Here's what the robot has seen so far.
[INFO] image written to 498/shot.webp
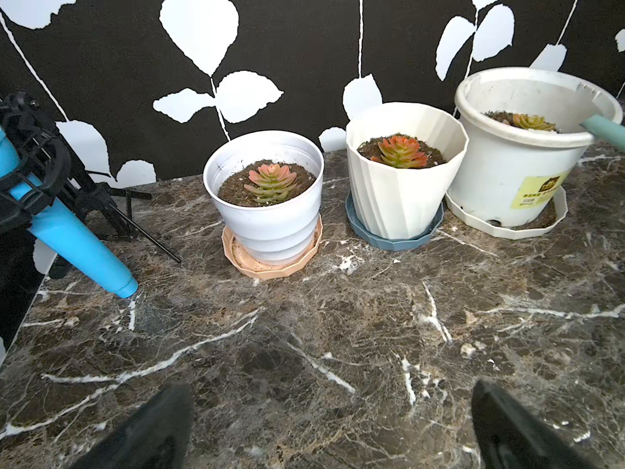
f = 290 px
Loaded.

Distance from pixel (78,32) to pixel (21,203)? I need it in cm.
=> 27.7 centimetres
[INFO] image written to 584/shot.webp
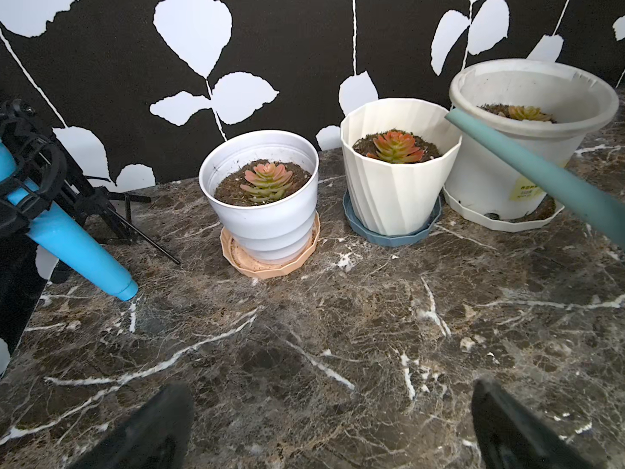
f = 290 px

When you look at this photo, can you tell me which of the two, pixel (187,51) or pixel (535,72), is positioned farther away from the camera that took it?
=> pixel (187,51)
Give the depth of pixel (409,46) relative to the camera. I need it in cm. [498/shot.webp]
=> 46.4 centimetres
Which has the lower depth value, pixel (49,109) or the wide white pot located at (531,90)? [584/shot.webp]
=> the wide white pot located at (531,90)
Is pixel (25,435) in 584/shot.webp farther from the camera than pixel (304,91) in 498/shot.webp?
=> no
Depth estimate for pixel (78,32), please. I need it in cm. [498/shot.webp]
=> 38.7 centimetres
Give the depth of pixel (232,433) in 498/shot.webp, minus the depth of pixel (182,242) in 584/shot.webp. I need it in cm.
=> -16.5 centimetres
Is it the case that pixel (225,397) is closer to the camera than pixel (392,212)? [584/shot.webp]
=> yes
